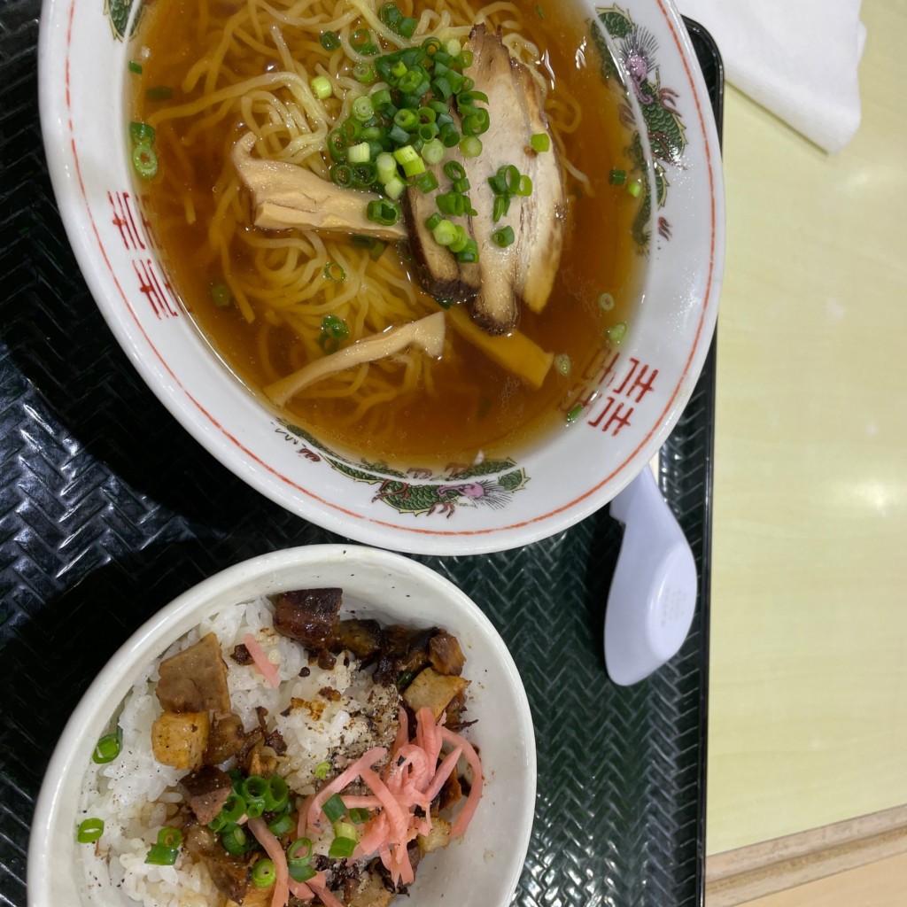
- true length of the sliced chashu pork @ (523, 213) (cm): 9.0
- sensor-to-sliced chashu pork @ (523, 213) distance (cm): 35.4
